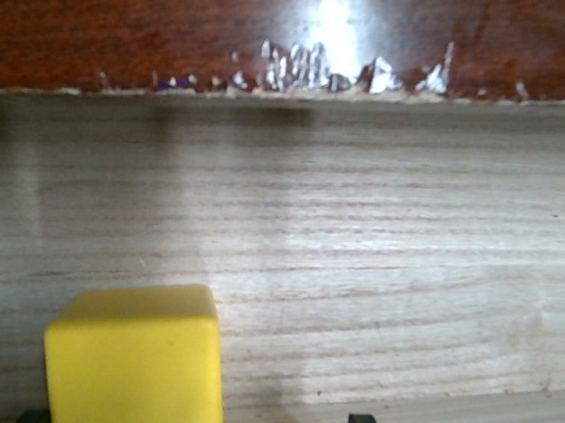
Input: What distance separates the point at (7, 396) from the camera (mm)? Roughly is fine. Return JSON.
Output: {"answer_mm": 176}
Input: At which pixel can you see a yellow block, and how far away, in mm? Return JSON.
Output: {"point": [133, 383], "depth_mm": 142}
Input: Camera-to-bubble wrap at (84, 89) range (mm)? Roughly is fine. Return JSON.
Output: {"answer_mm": null}
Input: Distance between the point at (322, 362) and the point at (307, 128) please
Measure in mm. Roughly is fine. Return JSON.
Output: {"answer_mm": 91}
